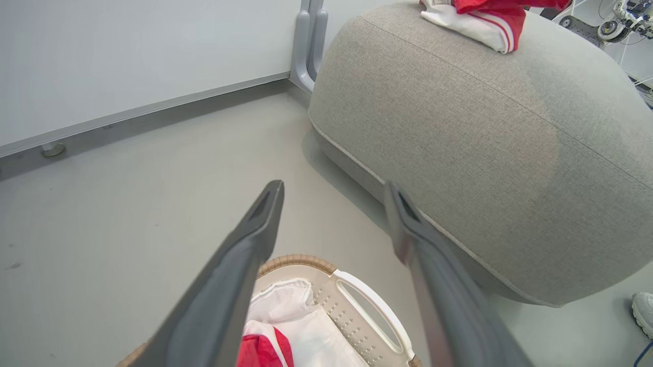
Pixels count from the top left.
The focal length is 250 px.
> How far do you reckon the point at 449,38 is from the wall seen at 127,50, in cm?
51.9
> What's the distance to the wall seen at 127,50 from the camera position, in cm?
40.7
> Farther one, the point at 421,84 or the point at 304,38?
point at 304,38
